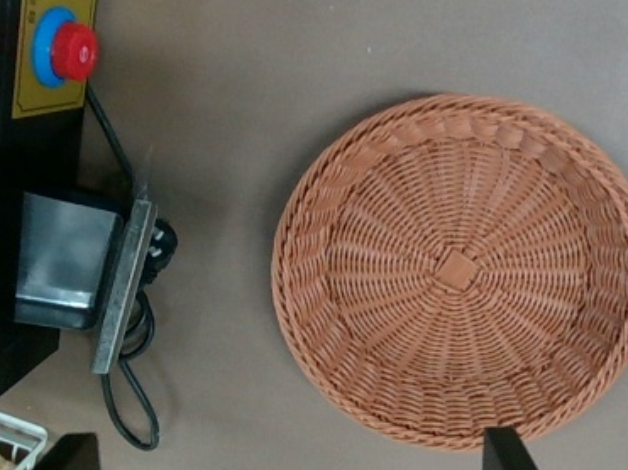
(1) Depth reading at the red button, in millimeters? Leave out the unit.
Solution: 476
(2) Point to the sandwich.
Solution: Not visible.
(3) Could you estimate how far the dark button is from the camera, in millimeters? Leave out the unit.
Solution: Dark button not visible.
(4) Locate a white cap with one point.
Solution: Not in frame.
